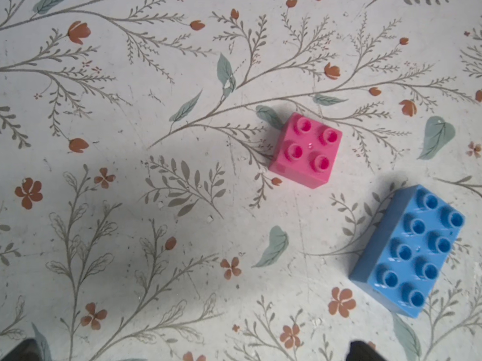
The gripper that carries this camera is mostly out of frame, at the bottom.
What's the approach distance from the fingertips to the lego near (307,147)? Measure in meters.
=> 0.10
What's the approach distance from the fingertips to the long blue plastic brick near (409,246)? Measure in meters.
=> 0.07
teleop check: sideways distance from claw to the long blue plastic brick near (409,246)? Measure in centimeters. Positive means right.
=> +11
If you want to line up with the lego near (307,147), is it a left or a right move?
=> right
